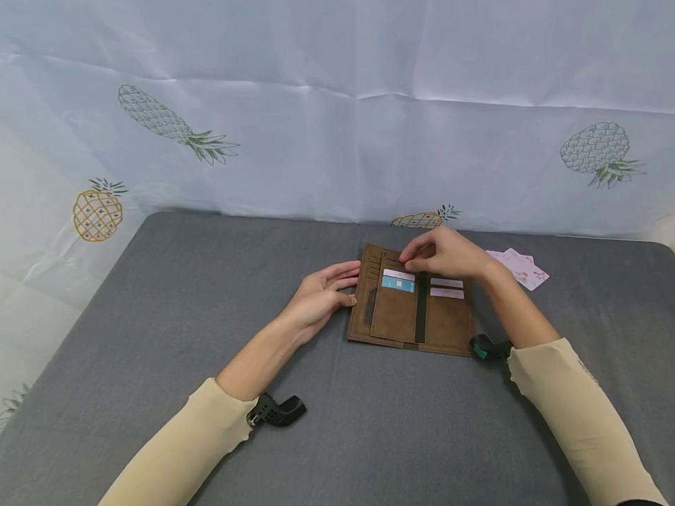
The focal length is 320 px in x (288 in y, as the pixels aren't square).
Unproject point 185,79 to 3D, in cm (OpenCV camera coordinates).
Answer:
(-17.9, -22.9, 40.7)

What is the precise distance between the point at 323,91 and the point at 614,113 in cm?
37.1

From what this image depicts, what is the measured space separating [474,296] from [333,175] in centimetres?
31.4

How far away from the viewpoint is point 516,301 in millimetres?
378

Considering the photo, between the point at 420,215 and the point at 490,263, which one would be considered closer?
the point at 490,263

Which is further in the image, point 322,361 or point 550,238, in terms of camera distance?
point 550,238

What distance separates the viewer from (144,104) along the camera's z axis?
0.455 m

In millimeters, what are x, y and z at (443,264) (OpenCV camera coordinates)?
(147, 17, 433)

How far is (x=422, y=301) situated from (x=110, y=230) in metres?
0.605

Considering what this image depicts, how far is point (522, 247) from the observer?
571mm

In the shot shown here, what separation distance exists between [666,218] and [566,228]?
0.522ft

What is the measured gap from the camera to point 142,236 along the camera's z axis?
0.628 m

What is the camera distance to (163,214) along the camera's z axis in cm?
65.5

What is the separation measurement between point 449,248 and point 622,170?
314 millimetres

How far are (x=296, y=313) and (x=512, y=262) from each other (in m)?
0.395

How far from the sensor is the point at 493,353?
40.5cm

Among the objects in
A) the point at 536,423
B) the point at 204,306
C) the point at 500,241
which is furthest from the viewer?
the point at 500,241

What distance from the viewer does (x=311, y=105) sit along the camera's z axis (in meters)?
0.413

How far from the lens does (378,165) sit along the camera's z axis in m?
0.489

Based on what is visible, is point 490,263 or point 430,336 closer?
point 490,263

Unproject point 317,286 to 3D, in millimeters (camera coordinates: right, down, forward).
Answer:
(-28, 53, 463)

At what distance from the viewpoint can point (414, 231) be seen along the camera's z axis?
24.61 inches

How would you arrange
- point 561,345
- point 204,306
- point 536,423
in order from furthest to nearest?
1. point 204,306
2. point 536,423
3. point 561,345
